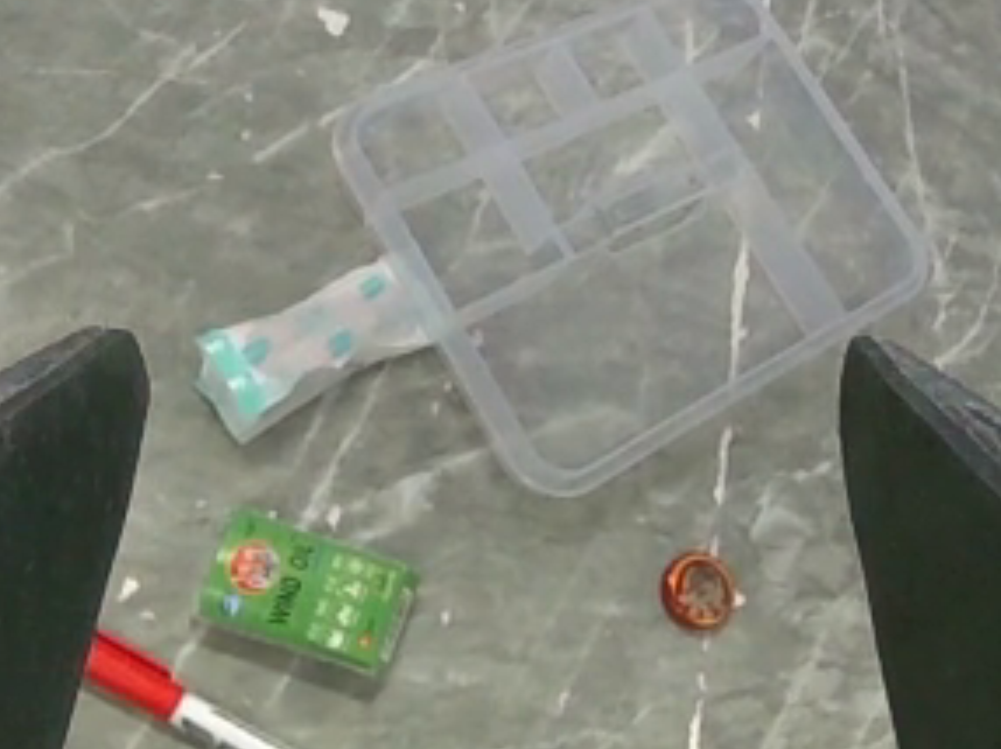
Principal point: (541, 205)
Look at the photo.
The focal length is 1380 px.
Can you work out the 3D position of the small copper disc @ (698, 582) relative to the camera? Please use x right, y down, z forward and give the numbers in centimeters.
(5.4, 13.1, 47.3)

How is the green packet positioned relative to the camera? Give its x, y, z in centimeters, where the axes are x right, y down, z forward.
(-7.7, 11.3, 40.9)

